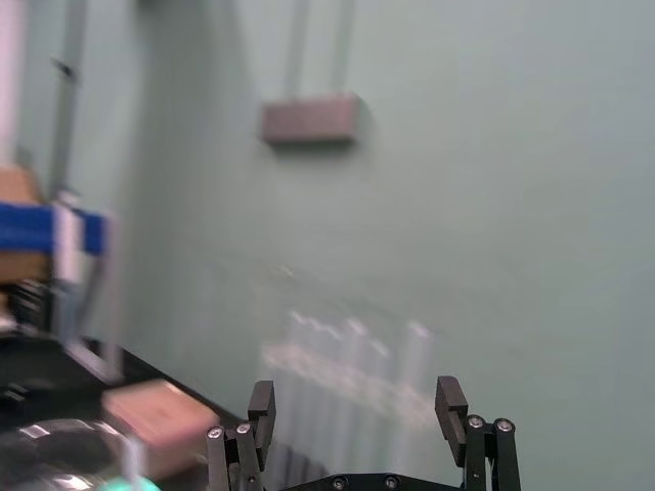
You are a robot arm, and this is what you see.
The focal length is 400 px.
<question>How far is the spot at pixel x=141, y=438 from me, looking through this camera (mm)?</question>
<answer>about 439 millimetres</answer>
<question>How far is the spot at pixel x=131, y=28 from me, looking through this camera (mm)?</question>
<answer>about 1444 millimetres</answer>
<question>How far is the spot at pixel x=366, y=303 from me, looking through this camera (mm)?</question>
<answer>about 796 millimetres</answer>
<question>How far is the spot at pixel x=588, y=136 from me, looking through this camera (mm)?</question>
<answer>about 583 millimetres</answer>
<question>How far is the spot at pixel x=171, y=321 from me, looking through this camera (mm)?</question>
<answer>about 1207 millimetres</answer>
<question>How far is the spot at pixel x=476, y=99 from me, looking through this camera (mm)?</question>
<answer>about 683 millimetres</answer>
